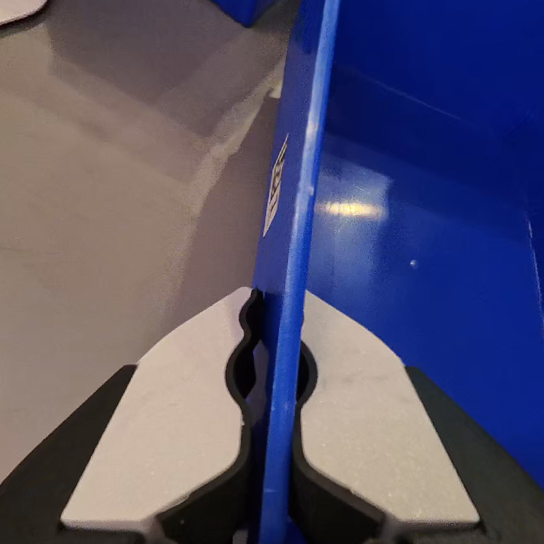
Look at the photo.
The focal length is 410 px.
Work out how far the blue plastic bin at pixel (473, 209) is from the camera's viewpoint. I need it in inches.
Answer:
10.6in
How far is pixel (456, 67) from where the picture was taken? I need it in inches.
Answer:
10.9in
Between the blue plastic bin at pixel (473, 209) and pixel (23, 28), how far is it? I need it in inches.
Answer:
11.4in
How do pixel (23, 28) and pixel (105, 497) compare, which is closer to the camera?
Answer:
pixel (105, 497)
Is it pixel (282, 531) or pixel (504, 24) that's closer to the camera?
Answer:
pixel (282, 531)
